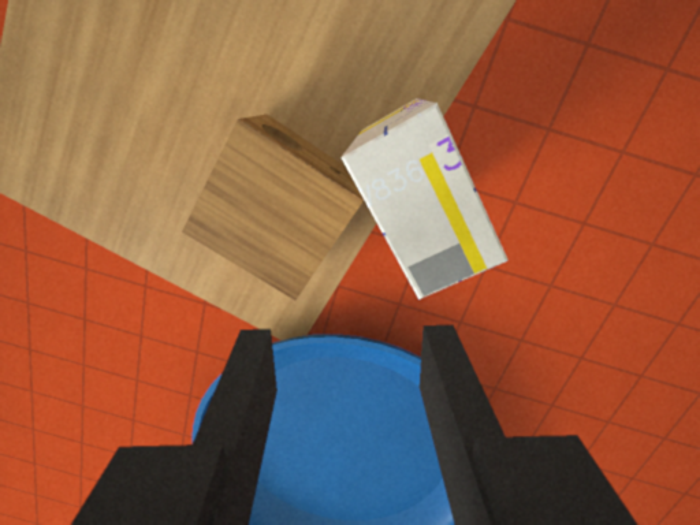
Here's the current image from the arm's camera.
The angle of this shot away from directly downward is 23 degrees.
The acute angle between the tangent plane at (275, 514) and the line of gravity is 64 degrees.
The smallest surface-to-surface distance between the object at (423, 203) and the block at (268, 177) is 1.0 centimeters.
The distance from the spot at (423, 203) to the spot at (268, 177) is 8.5 centimeters.
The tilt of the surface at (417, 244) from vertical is 90 degrees.
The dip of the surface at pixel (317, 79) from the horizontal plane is 0 degrees.
